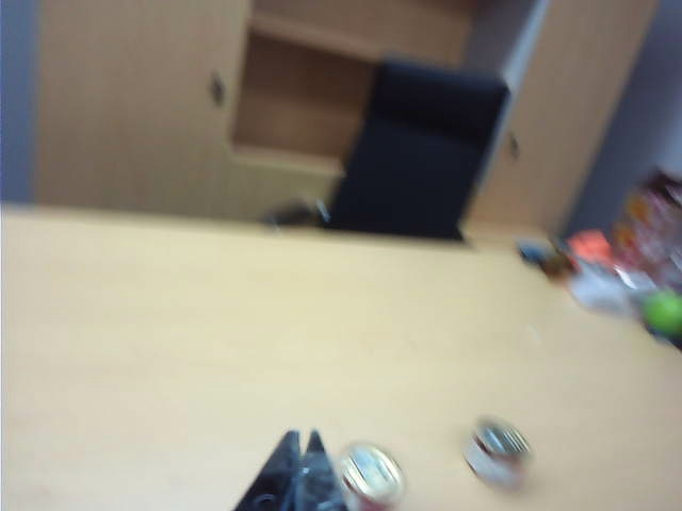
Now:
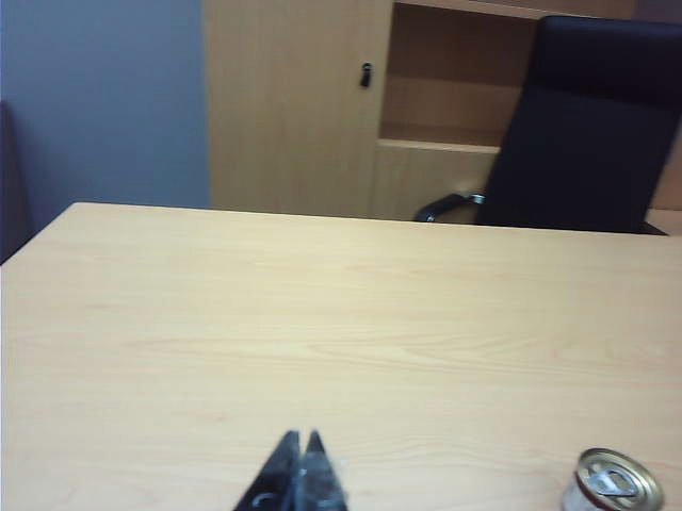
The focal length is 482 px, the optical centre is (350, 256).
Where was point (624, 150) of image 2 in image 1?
[440, 169]
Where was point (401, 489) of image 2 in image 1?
[214, 474]
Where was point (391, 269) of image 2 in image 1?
[224, 270]
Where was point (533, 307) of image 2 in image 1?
[352, 304]
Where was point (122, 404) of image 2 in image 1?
out of view
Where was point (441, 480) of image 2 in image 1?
[254, 462]
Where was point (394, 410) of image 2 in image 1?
[215, 403]
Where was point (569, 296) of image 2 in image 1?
[384, 294]
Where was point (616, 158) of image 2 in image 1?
[434, 175]
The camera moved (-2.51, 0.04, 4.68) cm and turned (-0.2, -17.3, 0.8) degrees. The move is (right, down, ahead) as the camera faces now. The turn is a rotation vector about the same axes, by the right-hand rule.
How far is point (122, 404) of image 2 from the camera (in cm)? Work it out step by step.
Same point in image 1: out of view, so can't triangulate
Depth by eye ~ 45.0 cm
